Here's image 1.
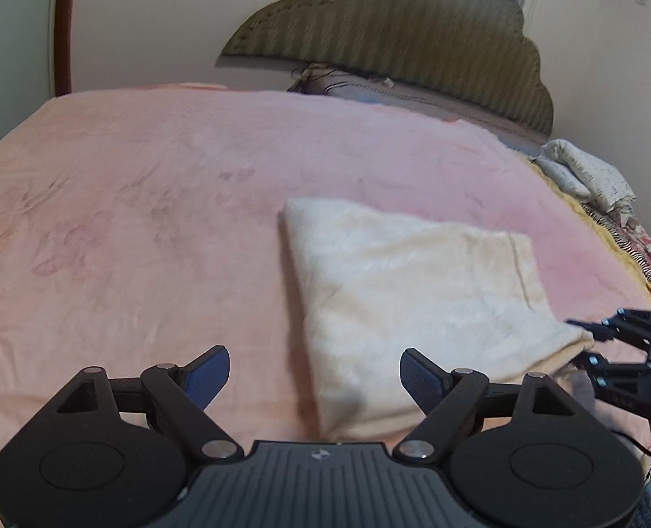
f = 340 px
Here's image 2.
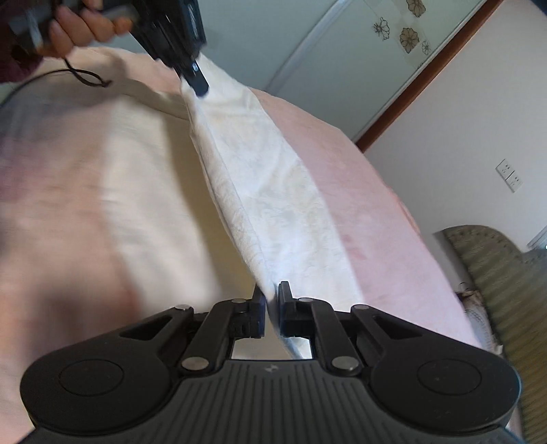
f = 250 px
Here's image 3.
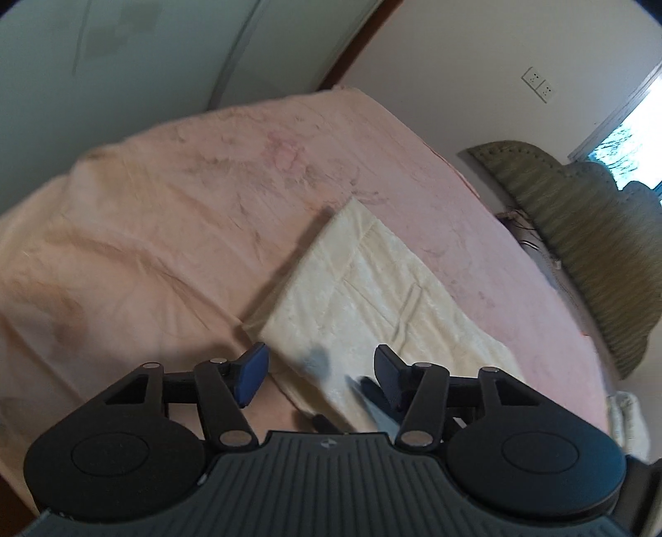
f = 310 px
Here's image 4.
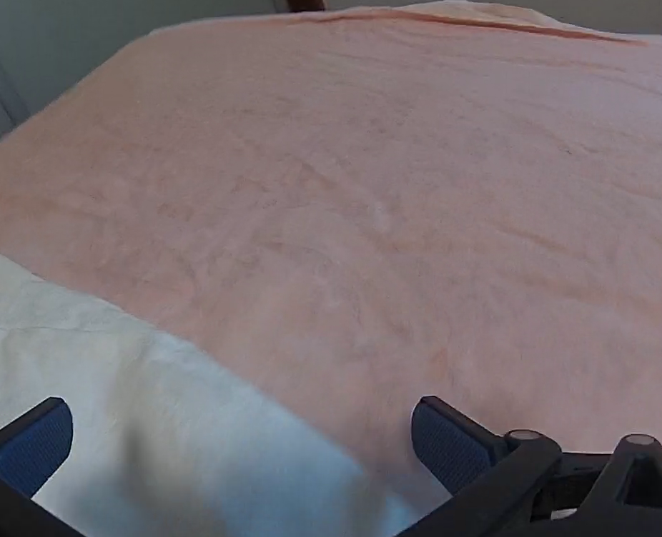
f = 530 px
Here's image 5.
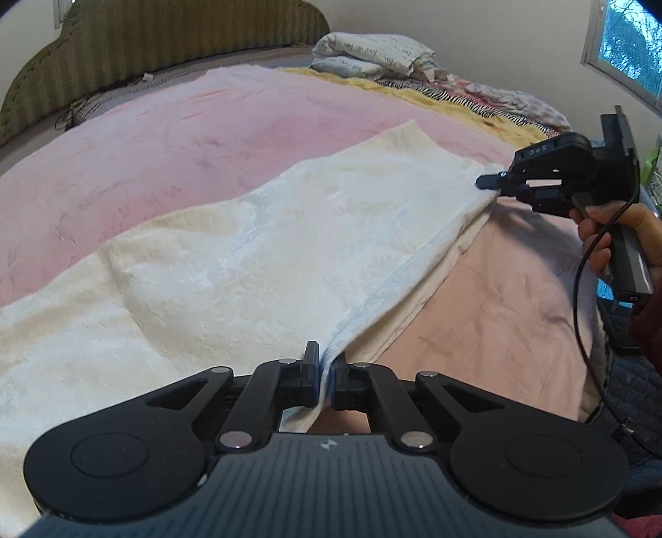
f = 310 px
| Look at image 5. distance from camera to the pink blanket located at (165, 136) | 0.36m |
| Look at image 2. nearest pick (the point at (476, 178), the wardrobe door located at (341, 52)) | The wardrobe door located at (341, 52) |
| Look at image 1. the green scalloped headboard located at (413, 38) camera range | 1.36m |
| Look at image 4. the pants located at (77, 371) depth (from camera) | 0.20m |
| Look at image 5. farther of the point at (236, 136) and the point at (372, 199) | The point at (236, 136) |
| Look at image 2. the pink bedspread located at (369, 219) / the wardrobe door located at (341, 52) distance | 0.93m |
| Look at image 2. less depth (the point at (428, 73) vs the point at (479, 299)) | The point at (479, 299) |
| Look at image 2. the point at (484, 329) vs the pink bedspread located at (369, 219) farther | The point at (484, 329) |
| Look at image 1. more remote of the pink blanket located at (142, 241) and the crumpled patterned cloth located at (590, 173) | The crumpled patterned cloth |
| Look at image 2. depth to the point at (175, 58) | 0.20m |
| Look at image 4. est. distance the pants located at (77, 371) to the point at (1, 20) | 0.88m |
